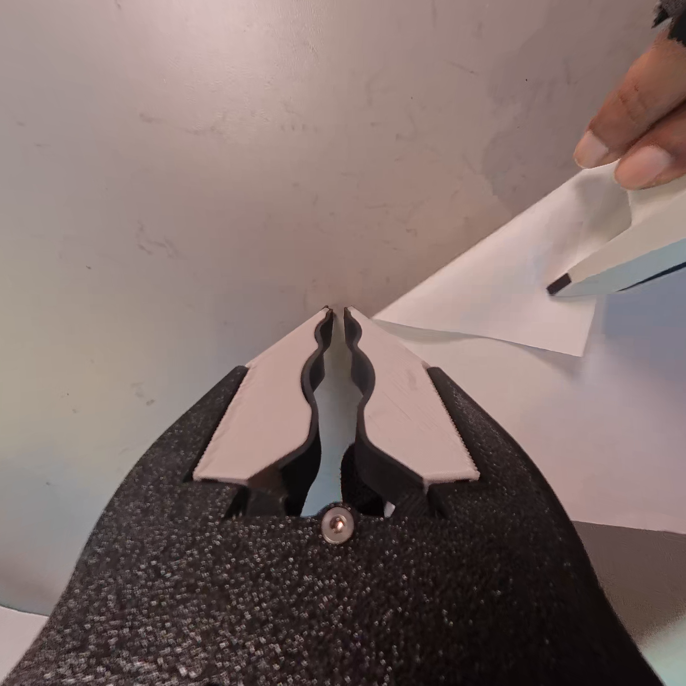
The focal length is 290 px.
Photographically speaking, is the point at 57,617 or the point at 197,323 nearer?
the point at 57,617

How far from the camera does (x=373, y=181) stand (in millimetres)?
139

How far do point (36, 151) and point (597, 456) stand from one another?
0.338 metres

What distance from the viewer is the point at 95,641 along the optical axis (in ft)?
0.130

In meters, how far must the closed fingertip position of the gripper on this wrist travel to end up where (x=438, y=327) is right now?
0.051

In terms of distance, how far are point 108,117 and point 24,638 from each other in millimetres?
334

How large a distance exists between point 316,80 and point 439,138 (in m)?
0.062

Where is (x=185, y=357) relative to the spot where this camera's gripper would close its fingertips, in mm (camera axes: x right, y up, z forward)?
(-90, -23, 12)

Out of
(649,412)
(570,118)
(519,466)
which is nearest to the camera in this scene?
(519,466)

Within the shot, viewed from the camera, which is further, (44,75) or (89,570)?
(44,75)

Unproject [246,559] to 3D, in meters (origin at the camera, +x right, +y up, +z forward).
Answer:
(-0.016, -0.036, 0.048)

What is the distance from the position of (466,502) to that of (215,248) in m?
0.153

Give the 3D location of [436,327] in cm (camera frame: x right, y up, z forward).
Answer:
(5.0, 0.8, 15.3)

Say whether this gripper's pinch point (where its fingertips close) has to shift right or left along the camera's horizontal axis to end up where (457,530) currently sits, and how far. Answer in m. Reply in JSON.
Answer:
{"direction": "right", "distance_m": 0.021}

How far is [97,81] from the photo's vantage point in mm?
135

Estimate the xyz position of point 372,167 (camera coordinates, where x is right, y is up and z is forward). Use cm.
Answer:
(1.4, 8.4, 13.8)

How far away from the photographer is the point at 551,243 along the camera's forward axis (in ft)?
0.463

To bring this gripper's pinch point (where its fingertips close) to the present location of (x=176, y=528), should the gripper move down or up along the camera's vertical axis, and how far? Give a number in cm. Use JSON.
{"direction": "down", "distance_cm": 5.0}

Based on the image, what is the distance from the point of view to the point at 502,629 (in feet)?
0.134

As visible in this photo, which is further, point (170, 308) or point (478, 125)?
point (170, 308)

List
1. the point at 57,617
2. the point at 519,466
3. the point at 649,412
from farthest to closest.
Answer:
1. the point at 649,412
2. the point at 519,466
3. the point at 57,617

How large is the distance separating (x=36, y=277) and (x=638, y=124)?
270 millimetres

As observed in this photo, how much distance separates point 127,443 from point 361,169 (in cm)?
20.8

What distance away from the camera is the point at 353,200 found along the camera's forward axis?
14.1cm

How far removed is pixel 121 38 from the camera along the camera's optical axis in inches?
5.15

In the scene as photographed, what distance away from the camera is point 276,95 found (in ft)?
0.437

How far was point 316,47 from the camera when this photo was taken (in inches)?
5.04
